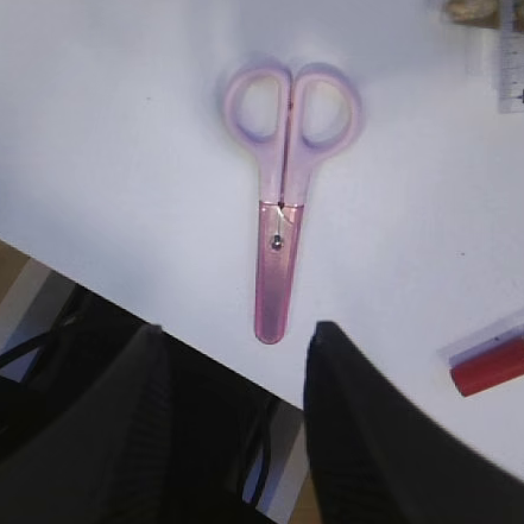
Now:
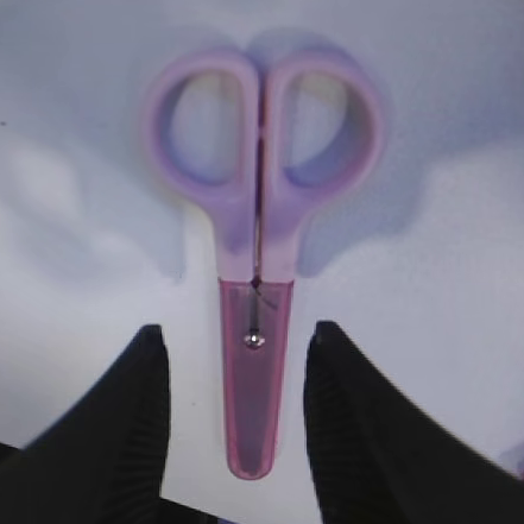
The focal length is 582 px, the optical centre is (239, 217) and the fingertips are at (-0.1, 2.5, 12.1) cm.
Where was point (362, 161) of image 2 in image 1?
[347, 135]
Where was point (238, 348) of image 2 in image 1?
[267, 249]
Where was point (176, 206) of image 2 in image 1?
[236, 153]
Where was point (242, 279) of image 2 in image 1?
[273, 202]
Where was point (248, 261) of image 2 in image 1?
[277, 190]
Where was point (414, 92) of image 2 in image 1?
[377, 97]
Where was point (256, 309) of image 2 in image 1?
[279, 223]
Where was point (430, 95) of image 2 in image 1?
[386, 99]
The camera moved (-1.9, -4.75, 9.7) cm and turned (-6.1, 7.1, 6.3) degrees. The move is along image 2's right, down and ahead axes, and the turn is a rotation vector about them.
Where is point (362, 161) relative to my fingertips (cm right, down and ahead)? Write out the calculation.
In image 1: (347, 135)
Lens distortion: small
Without the rotation = (347, 135) rotated by (6.1, -7.1, -6.3) degrees = (262, 65)
Disparity in x = 262 - 362 = -100 px
Pixels from centre = 262 - 239 = 23 px
Depth = (focal length * move right - pixels from centre * move ahead) / disparity = (582 * (-1.9) - 23 * 9.7) / (-100) = (-1105.8 - 223.1) / (-100) = -1328.9 / (-100) = 13.3 cm
Right of the camera = (x - centre x) * depth / focal length = (362 - 239) * 13.3 / 582 = 2.8 cm
Down from the camera = (y - centre y) * depth / focal length = (161 - 217) * 13.3 / 582 = -1.3 cm
From the fingertips = (right, down, depth) - fingertips = (2.8, -1.3, 13.3) - (-0.1, 2.5, 12.1) = (2.9, -3.8, 1.2) cm
Would closing now pinch that exact spot? no
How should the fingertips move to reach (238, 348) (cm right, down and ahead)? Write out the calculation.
In image 1: (267, 249)
Lens distortion: small
Without the rotation = (267, 249) rotated by (6.1, -7.1, -6.3) degrees = (195, 188)
Disparity in y = 188 - 348 = -160 px
Pixels from centre = 188 - 217 = -29 px
Depth = (focal length * move down - pixels from centre * move ahead) / disparity = (582 * (-4.75) - (-29) * 9.7) / (-160) = (-2764.5 - (-281.3)) / (-160) = -2483.2 / (-160) = 15.5 cm
Right of the camera = (x - centre x) * depth / focal length = (238 - 239) * 15.5 / 582 = 0.0 cm
Down from the camera = (y - centre y) * depth / focal length = (348 - 217) * 15.5 / 582 = 3.5 cm
From the fingertips = (right, down, depth) - fingertips = (0.0, 3.5, 15.5) - (-0.1, 2.5, 12.1) = (0.1, 1.0, 3.4) cm
Would closing now pinch that exact spot? no
